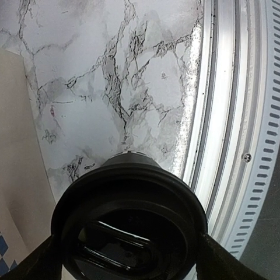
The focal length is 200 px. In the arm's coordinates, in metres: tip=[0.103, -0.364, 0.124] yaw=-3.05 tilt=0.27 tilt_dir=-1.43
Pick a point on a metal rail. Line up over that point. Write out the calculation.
Metal rail: at (228, 146)
Where the gripper would land: (128, 246)
Offset right in the image: about 0.110 m
Offset up in the image: about 0.031 m
Image right, in the arm's axes = (cos(yaw), sin(yaw)) = (cos(-3.05), sin(-3.05)) = (-0.996, -0.091)
Image up, in the arm's axes = (-sin(yaw), cos(yaw)) = (0.091, -0.996)
Move = offset right * image right + offset up * image up = 0.110 * (-0.996, -0.091) + 0.031 * (0.091, -0.996) = (-0.107, -0.041) m
Target = tip + move = (0.103, -0.364) + (-0.107, -0.041) = (-0.004, -0.405) m
Distance to move = sqrt((-0.107)^2 + (-0.041)^2) = 0.115 m
Already lined up (within 0.02 m)? 0.115 >= 0.02, so no
